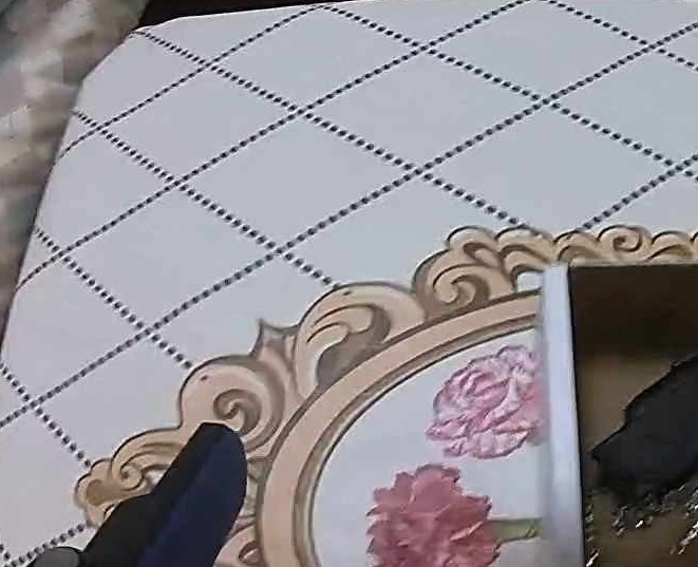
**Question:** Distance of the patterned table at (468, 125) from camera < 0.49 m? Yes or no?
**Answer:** Yes.

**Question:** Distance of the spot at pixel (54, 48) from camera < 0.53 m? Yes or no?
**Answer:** Yes.

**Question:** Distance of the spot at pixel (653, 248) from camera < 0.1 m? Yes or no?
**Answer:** No.

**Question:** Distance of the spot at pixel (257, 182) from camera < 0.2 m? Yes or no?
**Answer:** No.

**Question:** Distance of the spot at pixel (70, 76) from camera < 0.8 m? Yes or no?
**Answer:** Yes.

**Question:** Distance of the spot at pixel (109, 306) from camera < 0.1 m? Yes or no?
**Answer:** No.

